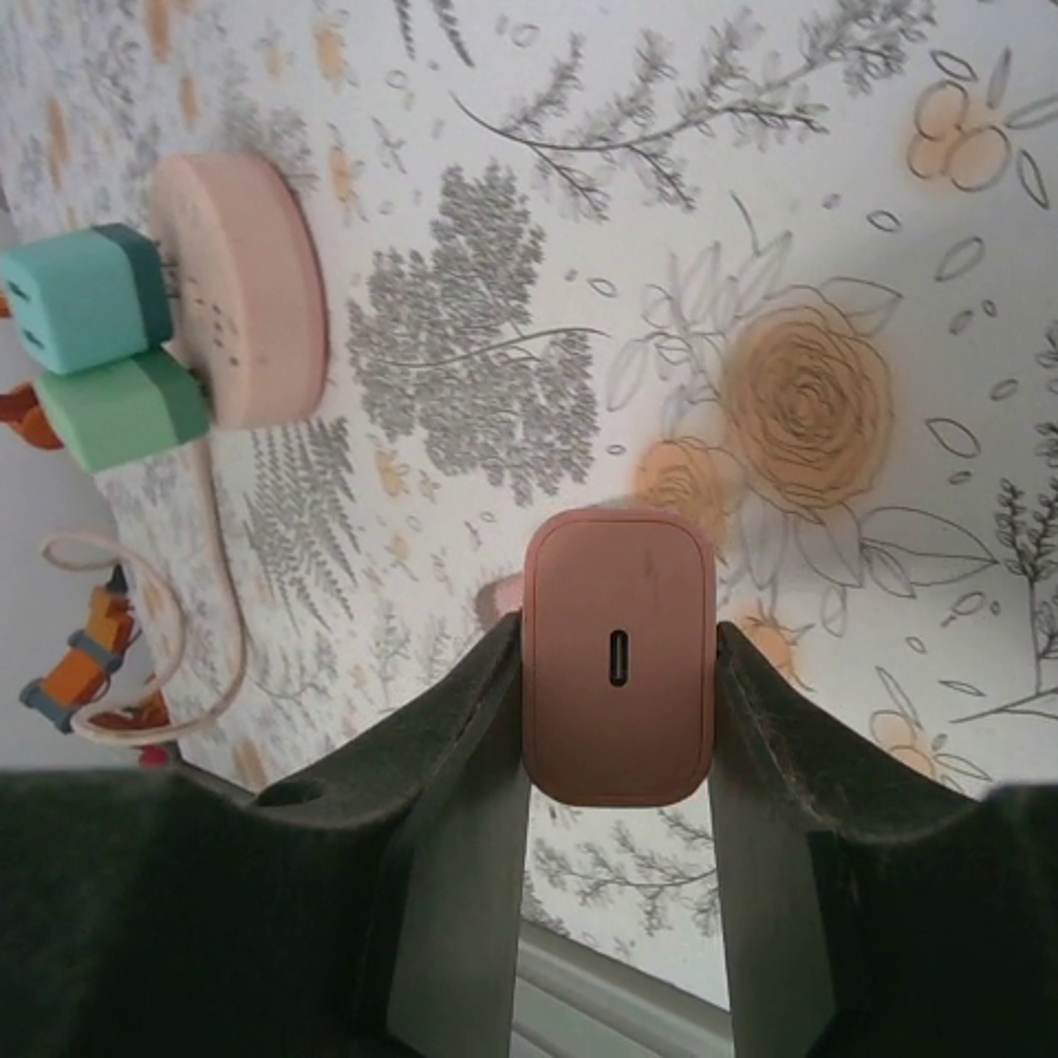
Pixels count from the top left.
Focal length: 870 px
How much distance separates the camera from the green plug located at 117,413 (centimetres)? 30.3cm
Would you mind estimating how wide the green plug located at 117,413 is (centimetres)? 3.5cm
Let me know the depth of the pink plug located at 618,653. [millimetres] 122mm
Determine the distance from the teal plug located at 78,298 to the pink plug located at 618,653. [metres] 0.270m
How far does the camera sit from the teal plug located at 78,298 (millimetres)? 292mm
